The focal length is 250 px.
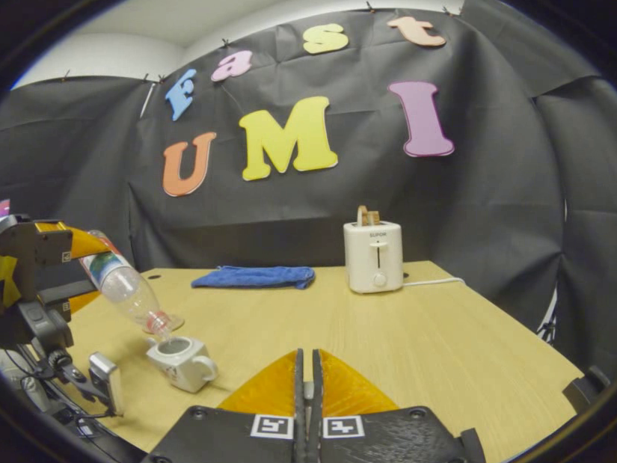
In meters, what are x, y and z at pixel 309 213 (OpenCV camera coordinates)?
(0.005, -0.066, 0.769)

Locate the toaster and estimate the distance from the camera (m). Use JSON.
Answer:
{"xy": [375, 256], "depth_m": 0.495}

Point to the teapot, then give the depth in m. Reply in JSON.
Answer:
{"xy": [181, 360], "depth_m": 0.182}

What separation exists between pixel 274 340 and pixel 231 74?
48.54 inches

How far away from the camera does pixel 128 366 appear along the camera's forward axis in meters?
0.216

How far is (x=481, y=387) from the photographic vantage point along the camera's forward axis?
0.144 meters

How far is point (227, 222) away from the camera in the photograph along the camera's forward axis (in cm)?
85.5

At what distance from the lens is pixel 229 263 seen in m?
0.870

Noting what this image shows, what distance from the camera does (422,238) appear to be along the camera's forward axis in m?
0.687

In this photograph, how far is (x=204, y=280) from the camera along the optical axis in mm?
657

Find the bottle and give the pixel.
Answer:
(126, 290)

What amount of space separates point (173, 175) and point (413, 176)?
99.4 centimetres

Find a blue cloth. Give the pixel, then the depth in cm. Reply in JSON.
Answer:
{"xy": [253, 277], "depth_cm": 64.9}

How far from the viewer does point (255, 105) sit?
830 mm

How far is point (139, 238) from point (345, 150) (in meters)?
1.086

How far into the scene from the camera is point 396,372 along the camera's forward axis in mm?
215

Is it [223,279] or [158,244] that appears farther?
[158,244]

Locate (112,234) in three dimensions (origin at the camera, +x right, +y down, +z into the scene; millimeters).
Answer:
(-1017, -6, 935)

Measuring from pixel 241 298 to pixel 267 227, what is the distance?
0.335 meters

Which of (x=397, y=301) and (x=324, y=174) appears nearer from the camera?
(x=397, y=301)

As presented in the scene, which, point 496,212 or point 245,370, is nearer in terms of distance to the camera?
point 245,370
